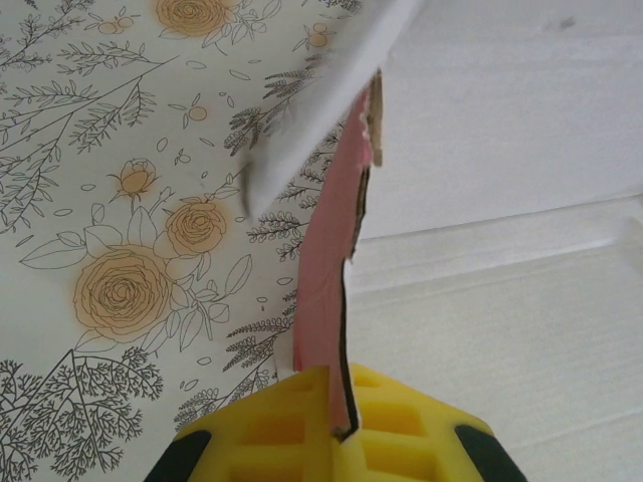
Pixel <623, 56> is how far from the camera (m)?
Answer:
Roughly 0.273 m.
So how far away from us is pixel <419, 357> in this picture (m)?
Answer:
Maybe 0.174 m.
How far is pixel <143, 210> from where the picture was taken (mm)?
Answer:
About 181 mm.
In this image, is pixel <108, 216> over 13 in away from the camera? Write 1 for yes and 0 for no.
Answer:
0
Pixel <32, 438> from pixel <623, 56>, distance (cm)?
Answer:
Around 39.8 cm, point to point.
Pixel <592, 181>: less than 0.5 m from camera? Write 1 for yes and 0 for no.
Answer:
1
